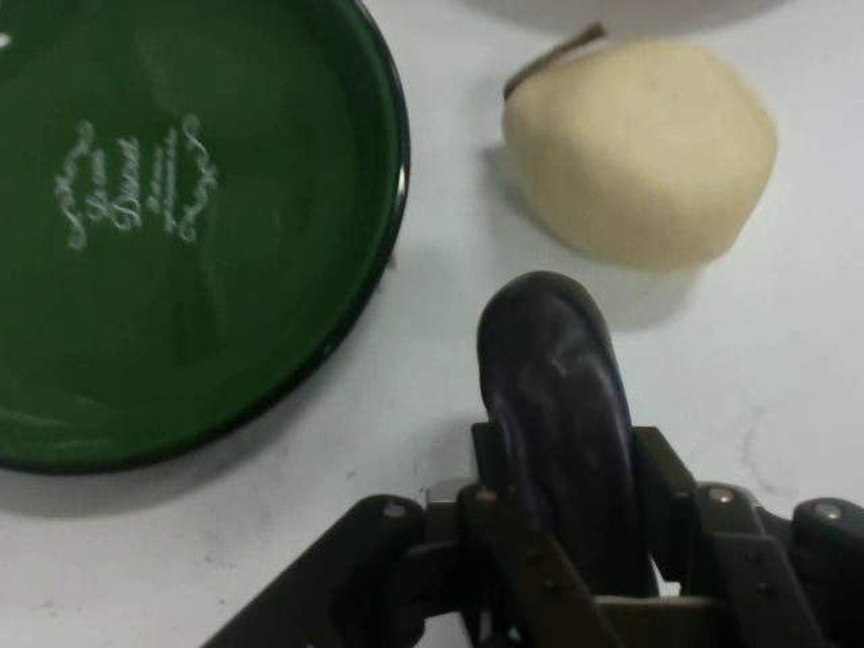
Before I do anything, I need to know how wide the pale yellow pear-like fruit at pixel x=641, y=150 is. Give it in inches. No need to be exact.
I'd put it at 3 in.
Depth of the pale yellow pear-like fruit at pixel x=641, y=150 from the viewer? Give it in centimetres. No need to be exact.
It's roughly 25 cm from the lens.
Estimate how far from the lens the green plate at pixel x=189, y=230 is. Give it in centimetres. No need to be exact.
Estimated at 31 cm.
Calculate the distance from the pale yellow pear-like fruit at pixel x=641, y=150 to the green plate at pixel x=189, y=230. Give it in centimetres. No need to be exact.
It comes to 17 cm.
